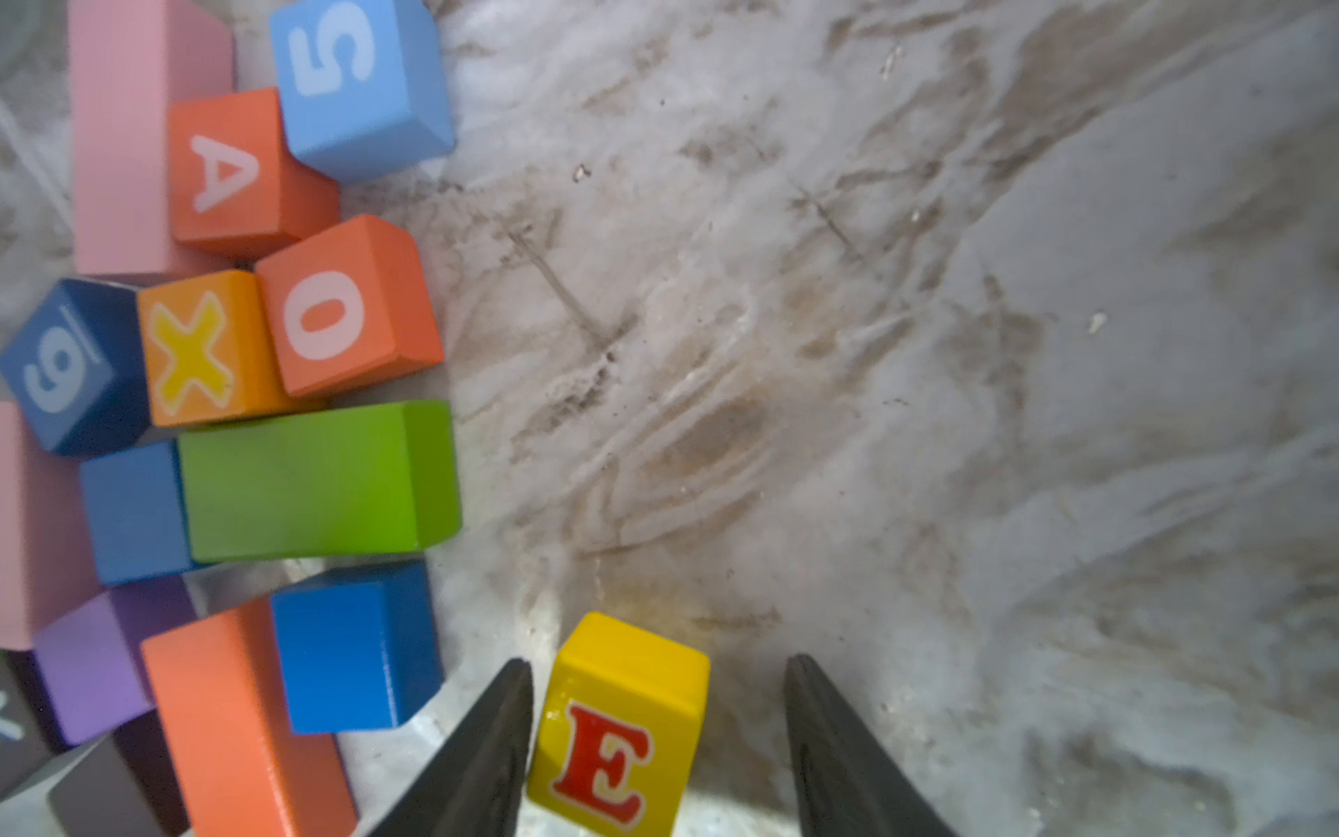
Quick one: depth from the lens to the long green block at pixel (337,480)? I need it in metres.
About 0.098 metres
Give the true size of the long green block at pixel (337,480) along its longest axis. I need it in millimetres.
About 61 millimetres
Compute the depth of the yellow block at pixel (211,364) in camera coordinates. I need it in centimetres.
About 9.9 centimetres
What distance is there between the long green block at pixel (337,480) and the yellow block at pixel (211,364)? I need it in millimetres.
About 35 millimetres
